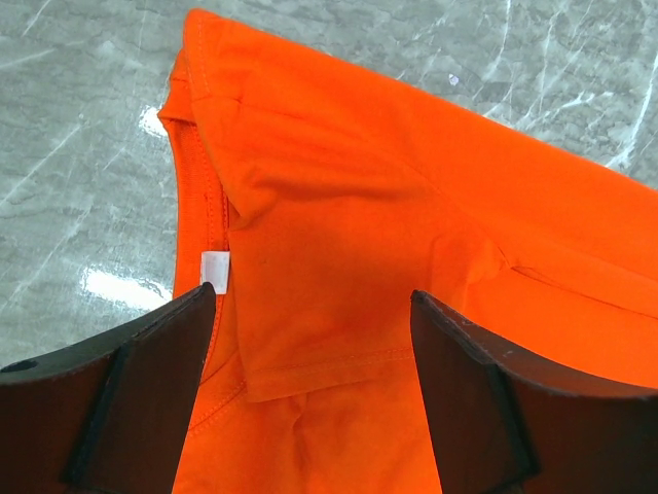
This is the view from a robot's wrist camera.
Input: Tell me where the white label is, measured from the fingertips: x, y, z in centimeters, camera axes x right, y down, z forward.
Output: [-5.9, -1.0, 8.5]
